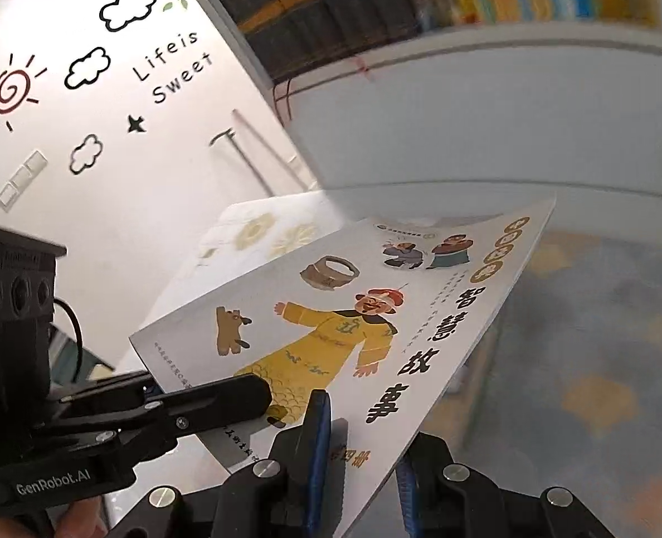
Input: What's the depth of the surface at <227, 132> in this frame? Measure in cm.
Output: 151.7 cm
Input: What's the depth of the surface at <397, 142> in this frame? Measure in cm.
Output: 41.0 cm
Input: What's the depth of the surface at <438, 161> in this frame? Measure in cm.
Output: 40.2 cm
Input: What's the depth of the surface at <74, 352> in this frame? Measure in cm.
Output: 111.4 cm
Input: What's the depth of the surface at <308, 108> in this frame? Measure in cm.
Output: 42.8 cm
